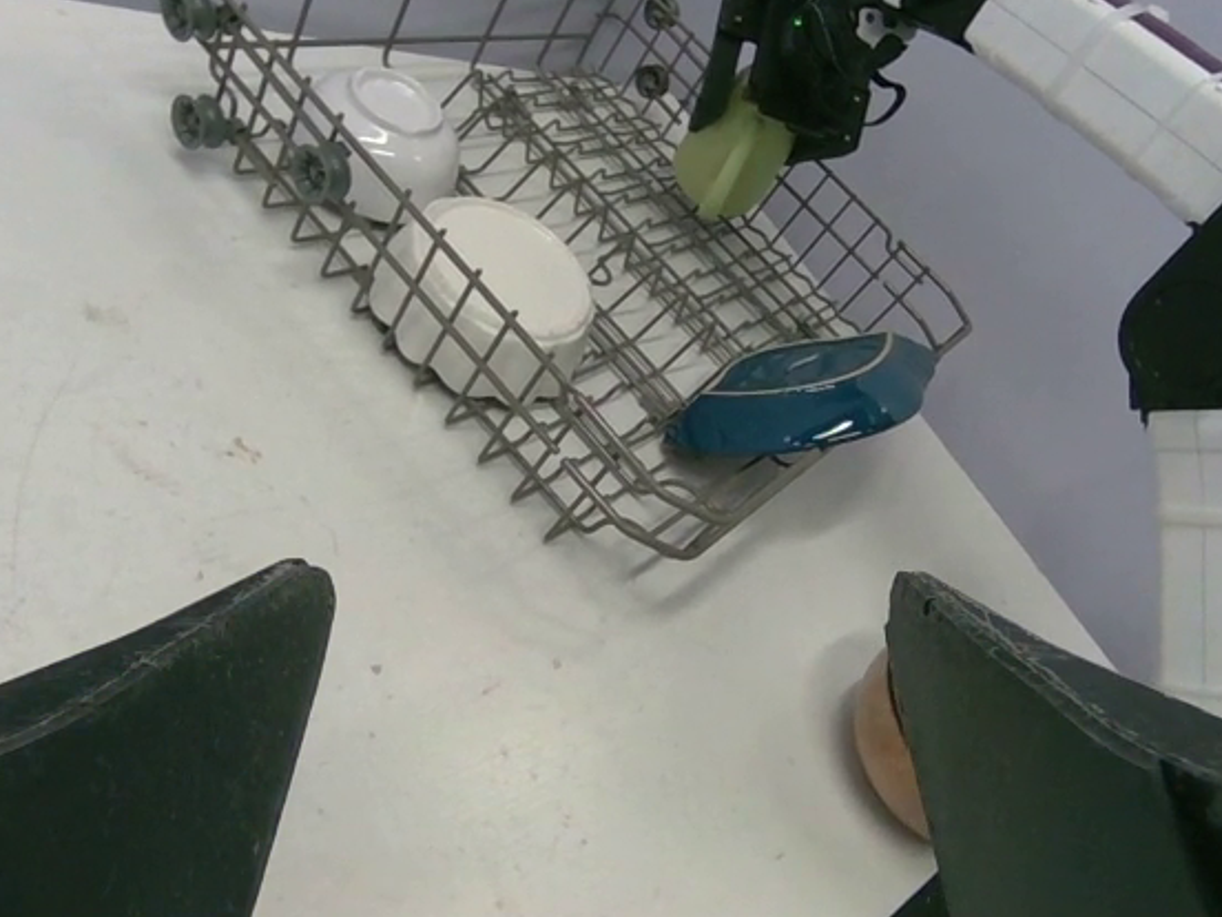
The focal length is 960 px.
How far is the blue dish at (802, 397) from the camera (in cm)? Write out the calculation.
Actual span ≈ 17.2 cm
Edges: (673, 419), (930, 376)
Apparent span = √((930 − 673)² + (419 − 376)²) = 261 px
Distance = focal length × actual span / apparent span = 960 × 17.2 / 261 = 63.3 cm
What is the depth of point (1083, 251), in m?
0.778
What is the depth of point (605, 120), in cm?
85.0
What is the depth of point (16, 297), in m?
0.451
